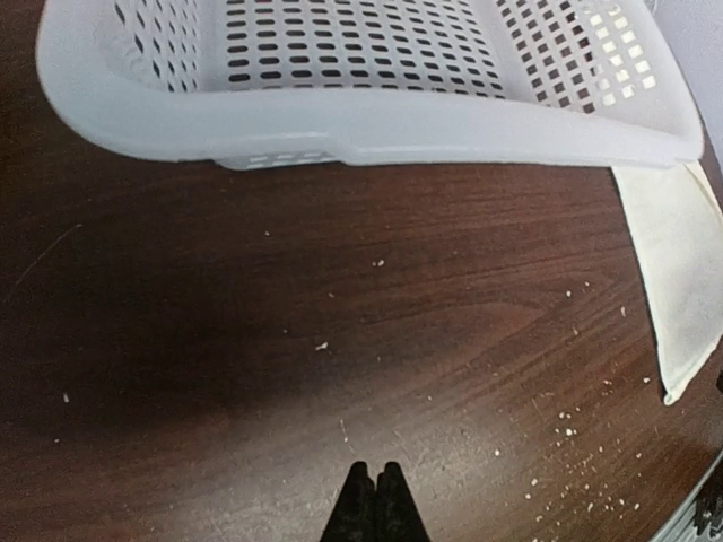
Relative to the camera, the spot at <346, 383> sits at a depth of 7 inches.
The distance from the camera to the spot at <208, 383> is 6 inches.
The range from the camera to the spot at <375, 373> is 7 inches.
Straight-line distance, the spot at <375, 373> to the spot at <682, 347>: 12 inches.
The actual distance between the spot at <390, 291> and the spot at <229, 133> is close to 5 inches.
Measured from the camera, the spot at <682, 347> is 11 inches away.
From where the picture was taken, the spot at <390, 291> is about 7 inches away.
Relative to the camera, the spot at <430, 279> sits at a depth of 7 inches.
